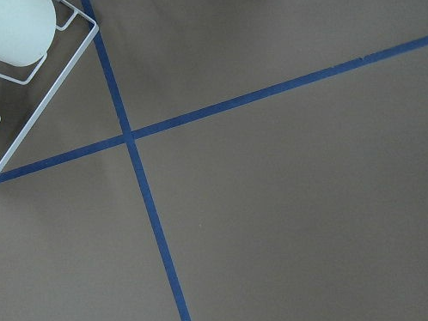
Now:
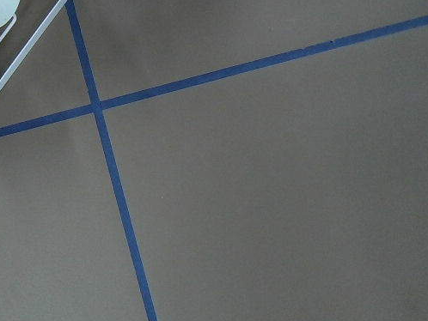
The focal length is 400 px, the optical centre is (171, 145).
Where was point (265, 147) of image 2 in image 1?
[302, 168]
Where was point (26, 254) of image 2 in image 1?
[62, 292]
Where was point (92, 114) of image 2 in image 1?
[124, 144]
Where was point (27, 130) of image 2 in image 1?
[59, 164]
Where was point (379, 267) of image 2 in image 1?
out of view
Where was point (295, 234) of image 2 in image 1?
[341, 258]
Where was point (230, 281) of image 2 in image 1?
[276, 311]
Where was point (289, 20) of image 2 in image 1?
[316, 40]
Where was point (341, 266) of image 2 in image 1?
[393, 289]
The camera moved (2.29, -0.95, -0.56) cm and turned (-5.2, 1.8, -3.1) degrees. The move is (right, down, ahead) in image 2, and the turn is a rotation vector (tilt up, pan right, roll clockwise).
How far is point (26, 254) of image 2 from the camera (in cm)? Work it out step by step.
Same point in image 1: (62, 292)
Lens distortion: small
With the camera's turn undone = (62, 292) rotated by (5.2, -1.8, 3.1) degrees = (45, 247)
Parallax in x = 45 - 26 = 19 px
Pixels from centre = 45 - 171 = -126 px
Depth = (focal length · move right - pixels from centre · move ahead) / parallax = (400 · 2.29 - (-126) · (-0.56)) / 19 = (916 - 70.56) / 19 = 845.44 / 19 = 44.5 cm
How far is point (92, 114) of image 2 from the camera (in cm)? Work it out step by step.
Same point in image 1: (124, 144)
Lens distortion: small
With the camera's turn undone = (124, 144) rotated by (5.2, -1.8, 3.1) degrees = (112, 105)
Parallax in x = 112 - 92 = 20 px
Pixels from centre = 112 - 171 = -59 px
Depth = (focal length · move right - pixels from centre · move ahead) / parallax = (400 · 2.29 - (-59) · (-0.56)) / 20 = (916 - 33.04) / 20 = 882.96 / 20 = 44.1 cm
